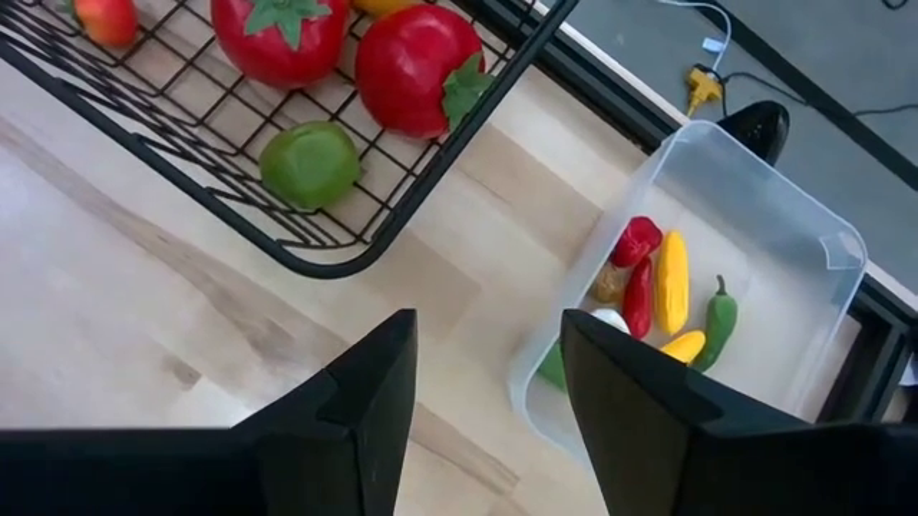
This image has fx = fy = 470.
Input: I'm curious, is the green fruit at (307, 159) wider than 8.3 centimetres? Reply YES or NO.
Output: NO.
Input: To get to the green fruit at (307, 159), must the red pepper at (641, 237) move right or left in the picture?
Output: Left.
Input: If the robot picked up the green pepper at (722, 306), would it need to carry it left or right to reach the green fruit at (307, 159)?
Output: Left.
